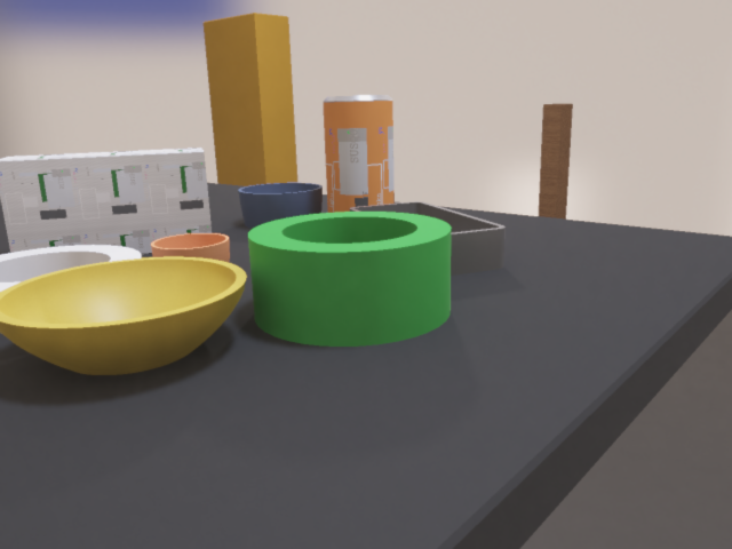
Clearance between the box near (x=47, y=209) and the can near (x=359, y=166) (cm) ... 11.4
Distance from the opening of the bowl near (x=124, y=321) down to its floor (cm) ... 2.9
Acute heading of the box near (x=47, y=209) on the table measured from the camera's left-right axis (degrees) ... 17
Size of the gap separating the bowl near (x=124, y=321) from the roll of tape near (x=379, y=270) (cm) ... 0.6
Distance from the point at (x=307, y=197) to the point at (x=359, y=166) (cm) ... 6.4
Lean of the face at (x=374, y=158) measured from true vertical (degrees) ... 0
